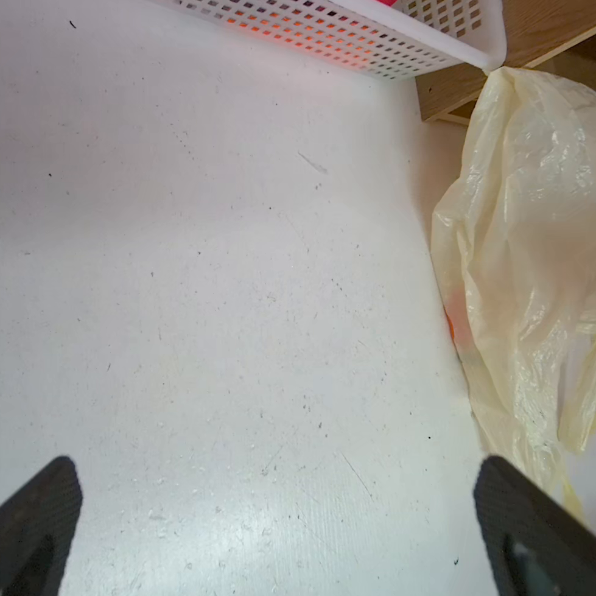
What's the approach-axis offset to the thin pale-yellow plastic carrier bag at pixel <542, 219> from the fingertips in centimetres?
27 cm
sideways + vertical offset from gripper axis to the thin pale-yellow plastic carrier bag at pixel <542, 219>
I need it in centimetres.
right 24 cm, then down 5 cm
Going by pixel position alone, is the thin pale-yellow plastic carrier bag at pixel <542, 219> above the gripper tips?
yes
